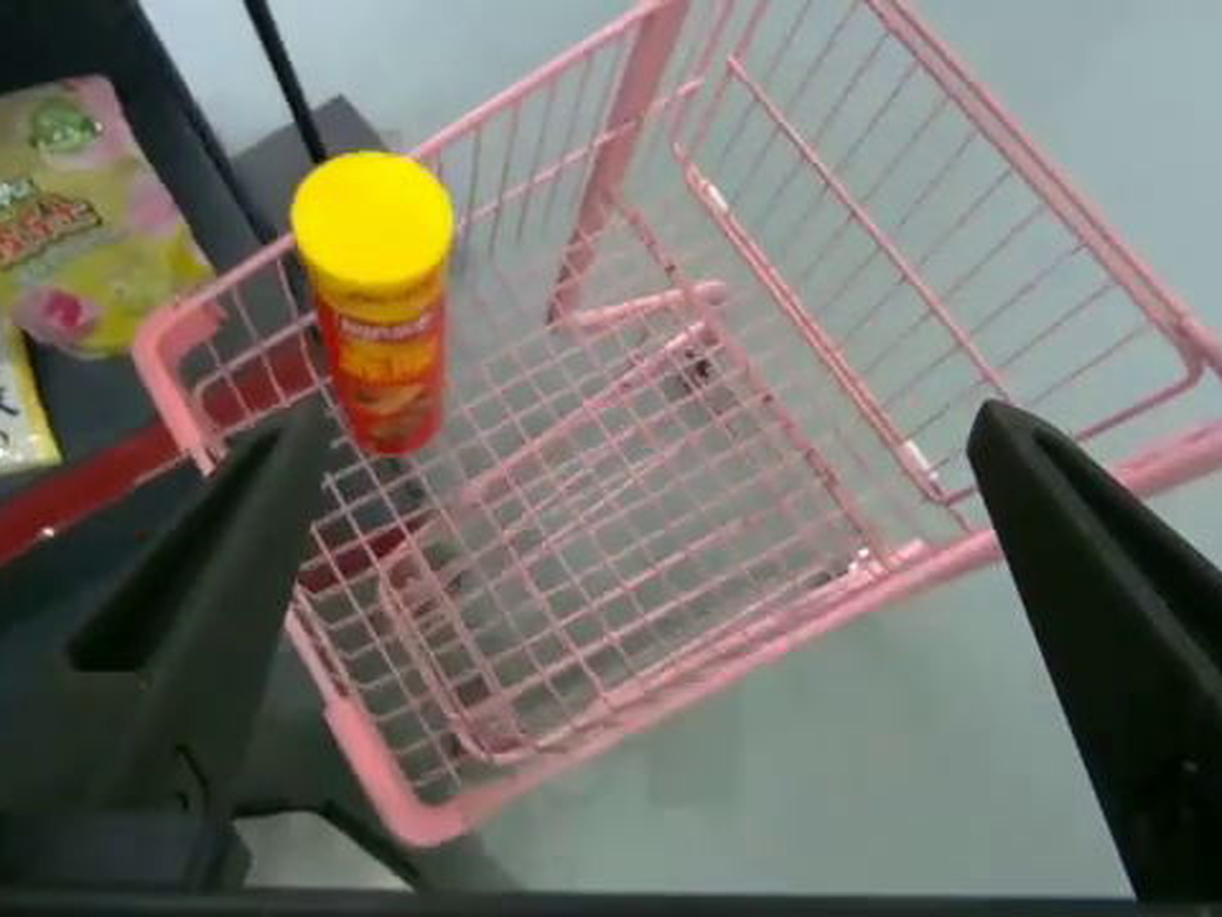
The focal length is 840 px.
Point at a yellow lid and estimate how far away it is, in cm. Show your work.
Position in the image: (370, 212)
Edge pixels: (291, 221), (451, 221)
Size in the image = 451 - 291 = 160 px
Actual size ≈ 6.8 cm
Distance from the camera = focal length · actual size / size in the image = 840 · 6.8 / 160 = 35.7 cm
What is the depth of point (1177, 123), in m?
1.334
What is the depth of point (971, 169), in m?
1.301
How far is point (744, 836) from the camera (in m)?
1.012
